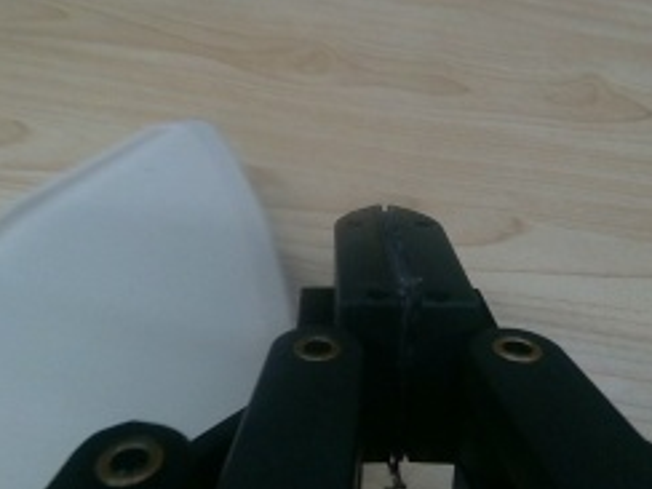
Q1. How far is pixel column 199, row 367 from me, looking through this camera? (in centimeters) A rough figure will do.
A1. 15 cm

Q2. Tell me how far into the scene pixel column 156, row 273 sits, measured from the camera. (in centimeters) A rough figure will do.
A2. 17 cm

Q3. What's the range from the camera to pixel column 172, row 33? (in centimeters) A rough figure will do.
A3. 23 cm

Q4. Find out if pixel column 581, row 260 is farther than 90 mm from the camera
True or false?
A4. true

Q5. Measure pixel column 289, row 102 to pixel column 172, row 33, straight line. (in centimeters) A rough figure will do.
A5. 6 cm

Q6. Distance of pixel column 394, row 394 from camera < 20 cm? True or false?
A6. true

